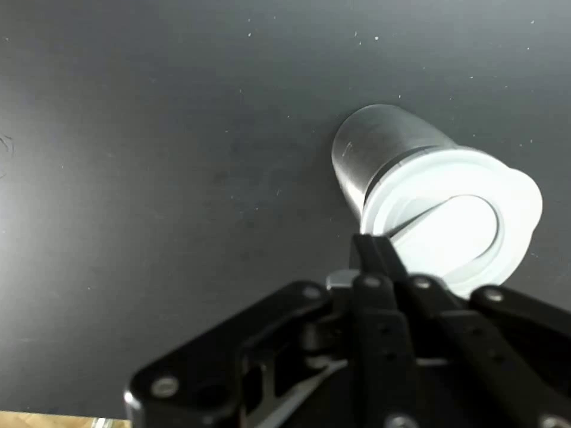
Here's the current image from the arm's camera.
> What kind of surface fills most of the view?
A smooth, dark grey or black surface.
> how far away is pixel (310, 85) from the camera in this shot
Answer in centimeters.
Looks like 44.1 centimeters.
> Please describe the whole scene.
A silvery metal container with a white top is on a dark, speckled surface, toward the right of the view. A black mechanical gripper with visible screws reaches in from the bottom and overlaps the edge of the white top. A bit of light brown shows at the bottom left corner.
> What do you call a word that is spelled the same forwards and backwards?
It is called a palindrome.
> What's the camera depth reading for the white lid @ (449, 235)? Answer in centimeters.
About 22.3 centimeters.
